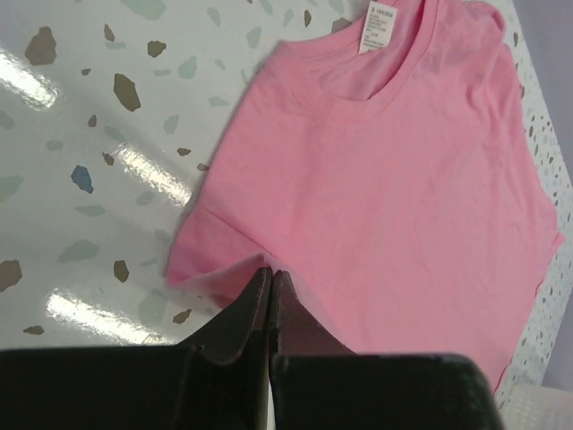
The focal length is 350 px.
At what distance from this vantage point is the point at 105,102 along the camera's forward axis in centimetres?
19.6

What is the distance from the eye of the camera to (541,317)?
0.679m

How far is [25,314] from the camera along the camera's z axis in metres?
0.184

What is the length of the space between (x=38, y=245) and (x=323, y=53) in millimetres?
241

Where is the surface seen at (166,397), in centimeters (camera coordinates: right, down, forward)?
(-1.1, 1.6, 3.1)

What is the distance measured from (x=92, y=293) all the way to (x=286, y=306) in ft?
0.512

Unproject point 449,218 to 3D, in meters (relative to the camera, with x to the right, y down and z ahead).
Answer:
(0.196, 0.000, 0.433)

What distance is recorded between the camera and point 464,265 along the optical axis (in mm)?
466

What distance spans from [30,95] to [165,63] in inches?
2.91

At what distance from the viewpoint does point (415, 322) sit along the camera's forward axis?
411 mm

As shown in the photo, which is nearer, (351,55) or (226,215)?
(226,215)

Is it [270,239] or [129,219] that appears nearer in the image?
[129,219]

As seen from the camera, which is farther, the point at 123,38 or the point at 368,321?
the point at 368,321

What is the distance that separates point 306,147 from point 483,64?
10.71 inches

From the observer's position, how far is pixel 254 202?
10.22 inches

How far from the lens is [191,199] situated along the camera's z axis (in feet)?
0.762

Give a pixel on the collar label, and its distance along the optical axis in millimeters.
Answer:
(380, 23), 301 millimeters

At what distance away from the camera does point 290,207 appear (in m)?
0.281
